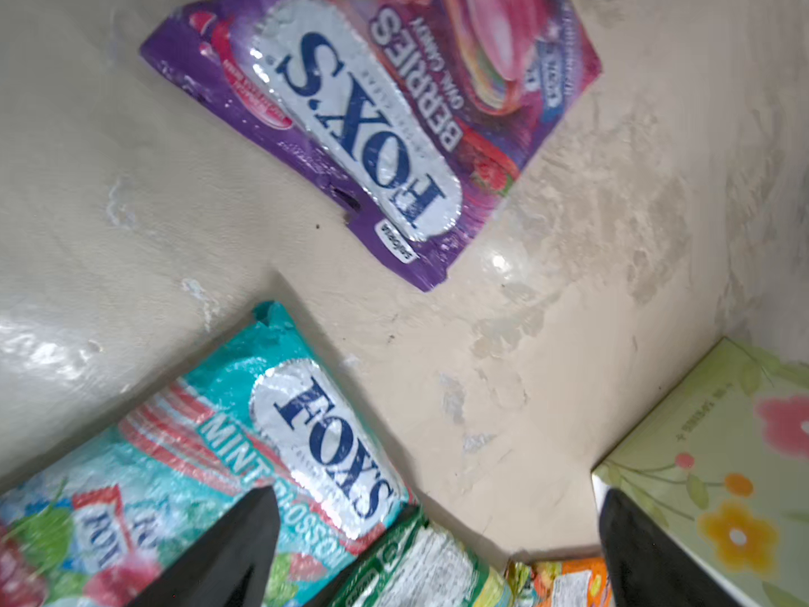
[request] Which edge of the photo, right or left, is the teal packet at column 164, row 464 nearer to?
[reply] Left.
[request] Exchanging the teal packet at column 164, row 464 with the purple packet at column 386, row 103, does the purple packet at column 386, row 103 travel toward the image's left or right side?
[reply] Left.
